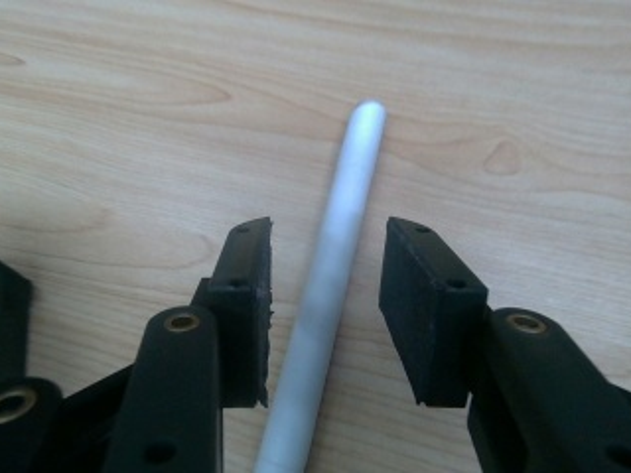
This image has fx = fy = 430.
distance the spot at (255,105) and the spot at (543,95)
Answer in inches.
4.3 inches

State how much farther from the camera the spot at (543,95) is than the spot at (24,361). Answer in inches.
1.4 inches

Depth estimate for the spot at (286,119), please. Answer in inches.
6.4 inches

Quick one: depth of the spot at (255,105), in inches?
6.6 inches

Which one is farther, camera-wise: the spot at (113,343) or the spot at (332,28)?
the spot at (332,28)

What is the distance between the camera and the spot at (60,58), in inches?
7.1 inches

